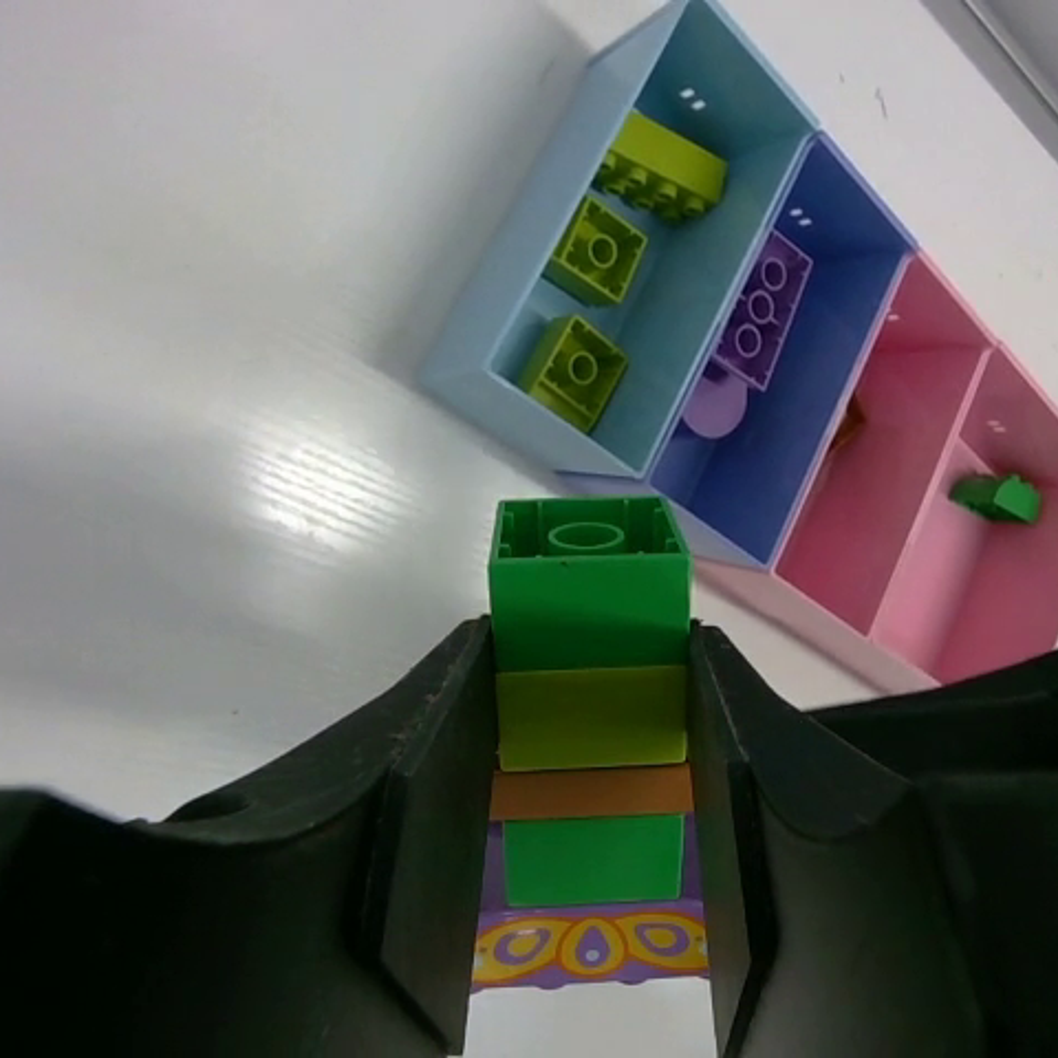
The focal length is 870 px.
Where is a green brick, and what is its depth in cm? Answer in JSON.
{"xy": [620, 858], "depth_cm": 15.1}
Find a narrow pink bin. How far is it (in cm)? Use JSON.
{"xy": [920, 594], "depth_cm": 52.2}
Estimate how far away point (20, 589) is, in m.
0.272
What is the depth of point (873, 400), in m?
0.460
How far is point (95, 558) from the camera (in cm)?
28.3
